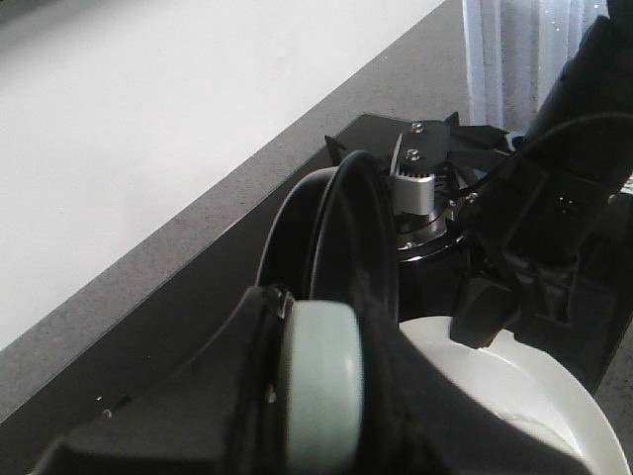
From the camera, how far is the plate at (554, 417)?
Approx. 306 mm
how far away is the point at (110, 190) from the camera in this shot
Approx. 578 mm
From where this photo was taken, how far away is the pan at (341, 228)?
Approx. 249 mm
The point at (113, 194) nearer to the lens than the point at (460, 210)? Reply YES or NO.
NO
